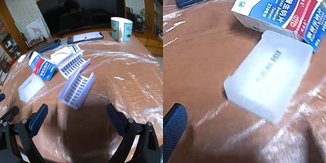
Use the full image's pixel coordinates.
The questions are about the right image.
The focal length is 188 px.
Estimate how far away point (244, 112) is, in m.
0.16
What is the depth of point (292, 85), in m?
0.16
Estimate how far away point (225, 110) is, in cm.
16.5
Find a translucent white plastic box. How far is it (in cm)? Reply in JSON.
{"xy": [268, 75], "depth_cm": 16.0}
